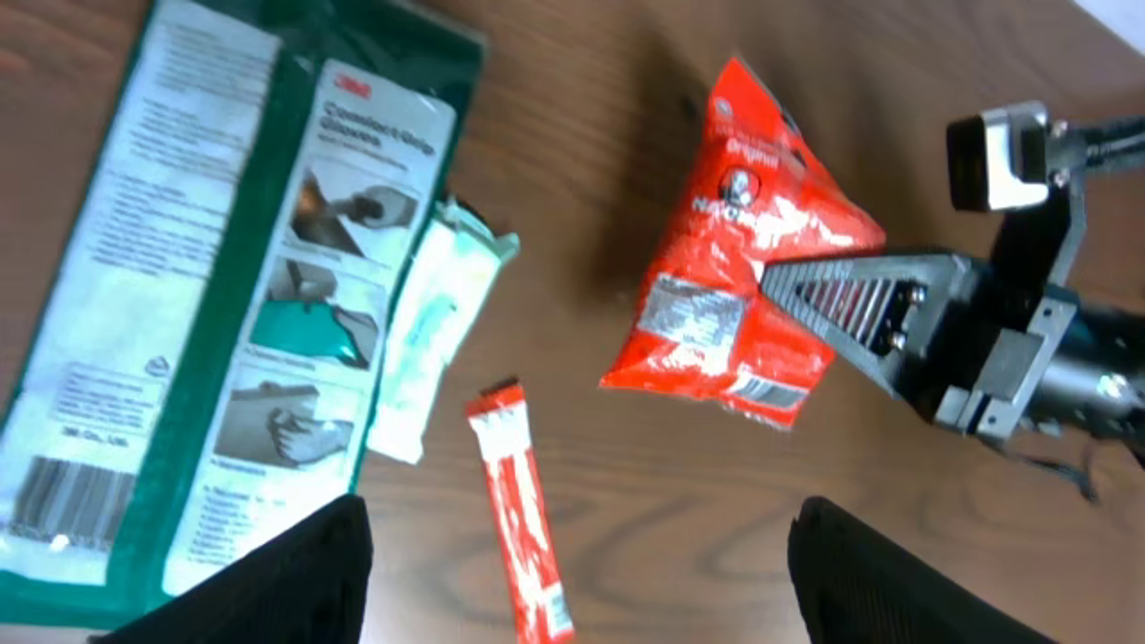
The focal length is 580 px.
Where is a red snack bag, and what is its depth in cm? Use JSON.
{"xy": [498, 419], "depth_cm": 31.9}
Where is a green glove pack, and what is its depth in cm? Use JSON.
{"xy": [188, 421], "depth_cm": 23.7}
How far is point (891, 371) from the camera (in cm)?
25.0
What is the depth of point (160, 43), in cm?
24.3
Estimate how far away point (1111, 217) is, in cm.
68.9
